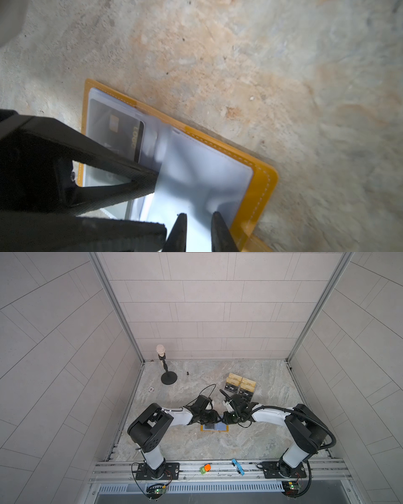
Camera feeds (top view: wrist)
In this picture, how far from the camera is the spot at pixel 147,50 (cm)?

11.0 cm

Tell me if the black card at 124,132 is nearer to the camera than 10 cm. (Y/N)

N

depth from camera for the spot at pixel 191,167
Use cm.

10.5 cm

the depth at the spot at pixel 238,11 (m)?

0.083 m

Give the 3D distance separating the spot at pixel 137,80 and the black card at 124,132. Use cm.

4.2 cm

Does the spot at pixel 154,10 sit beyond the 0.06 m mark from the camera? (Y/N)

Y

